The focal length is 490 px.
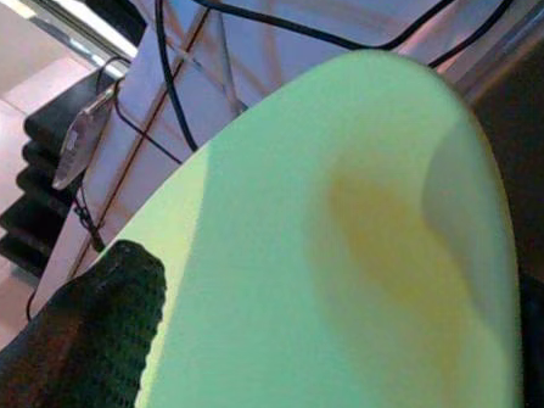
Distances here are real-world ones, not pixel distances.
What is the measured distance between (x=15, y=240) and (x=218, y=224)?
748mm

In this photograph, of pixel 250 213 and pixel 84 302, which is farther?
pixel 250 213

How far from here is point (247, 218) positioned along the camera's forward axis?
18.0cm

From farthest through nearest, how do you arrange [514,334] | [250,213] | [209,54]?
[209,54]
[250,213]
[514,334]

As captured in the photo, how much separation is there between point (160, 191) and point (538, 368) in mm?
187

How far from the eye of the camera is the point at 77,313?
2.82 inches

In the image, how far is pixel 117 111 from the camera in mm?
520

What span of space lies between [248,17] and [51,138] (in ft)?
1.32

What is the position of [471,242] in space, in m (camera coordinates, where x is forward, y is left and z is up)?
(0.074, -0.030, -0.006)

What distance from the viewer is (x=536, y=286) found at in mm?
73

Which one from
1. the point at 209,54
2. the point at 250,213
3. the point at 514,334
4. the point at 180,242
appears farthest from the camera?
the point at 209,54

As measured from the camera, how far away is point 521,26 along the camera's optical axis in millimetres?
325

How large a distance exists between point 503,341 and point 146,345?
6.1 cm

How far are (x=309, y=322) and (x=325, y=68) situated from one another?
76mm

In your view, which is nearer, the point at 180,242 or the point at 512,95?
the point at 180,242

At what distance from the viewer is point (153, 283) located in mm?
98

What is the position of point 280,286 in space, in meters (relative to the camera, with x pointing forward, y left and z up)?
(0.149, -0.002, -0.025)

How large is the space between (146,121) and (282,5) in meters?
0.19

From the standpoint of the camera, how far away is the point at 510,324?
6.7 cm

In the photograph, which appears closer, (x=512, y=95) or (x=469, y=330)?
(x=469, y=330)

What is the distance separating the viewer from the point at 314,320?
12.7 cm

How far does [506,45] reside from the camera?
33.1 cm

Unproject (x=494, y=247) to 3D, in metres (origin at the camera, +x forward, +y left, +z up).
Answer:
(0.071, -0.033, -0.006)
